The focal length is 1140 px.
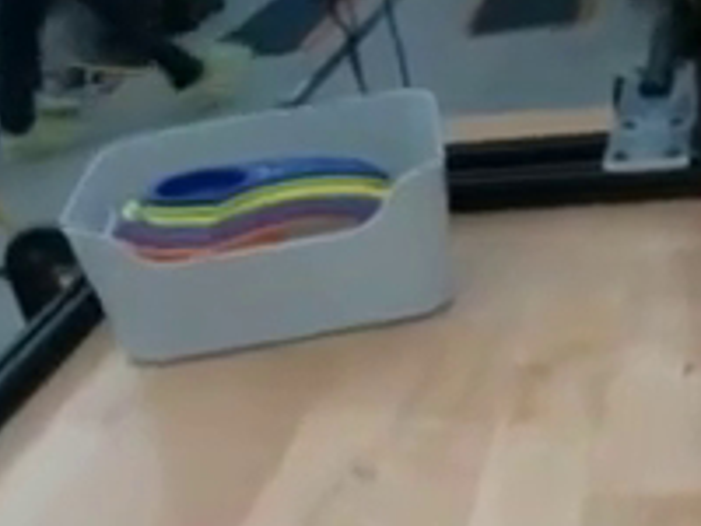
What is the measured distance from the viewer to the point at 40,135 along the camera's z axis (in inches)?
159.83

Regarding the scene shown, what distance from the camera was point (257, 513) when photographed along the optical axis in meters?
0.470

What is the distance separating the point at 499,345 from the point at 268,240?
13.7 centimetres

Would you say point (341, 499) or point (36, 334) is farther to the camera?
point (36, 334)

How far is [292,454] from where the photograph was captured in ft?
1.651

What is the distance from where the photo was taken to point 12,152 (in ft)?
12.993

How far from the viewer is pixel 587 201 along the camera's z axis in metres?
0.680

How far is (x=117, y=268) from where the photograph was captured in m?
0.597

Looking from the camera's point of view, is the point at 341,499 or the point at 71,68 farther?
the point at 71,68

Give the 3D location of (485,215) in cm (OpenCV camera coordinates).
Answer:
(8.4, -2.8, 69.8)

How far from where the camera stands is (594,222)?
2.156 feet

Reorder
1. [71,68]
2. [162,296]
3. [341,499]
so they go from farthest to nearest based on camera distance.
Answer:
[71,68], [162,296], [341,499]

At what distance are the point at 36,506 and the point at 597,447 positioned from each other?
0.246 metres

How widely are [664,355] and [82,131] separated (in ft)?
11.991

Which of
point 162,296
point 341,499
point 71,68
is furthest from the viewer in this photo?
point 71,68

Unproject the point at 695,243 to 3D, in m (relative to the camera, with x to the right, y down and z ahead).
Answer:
(0.188, -0.011, 0.607)

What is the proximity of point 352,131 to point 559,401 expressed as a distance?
24.9 centimetres

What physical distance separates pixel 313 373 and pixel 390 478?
0.354ft

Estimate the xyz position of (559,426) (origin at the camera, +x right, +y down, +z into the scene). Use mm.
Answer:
(90, 70, 478)

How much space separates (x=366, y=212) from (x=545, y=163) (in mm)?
158

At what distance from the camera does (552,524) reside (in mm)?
419

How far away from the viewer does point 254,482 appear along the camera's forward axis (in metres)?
0.492
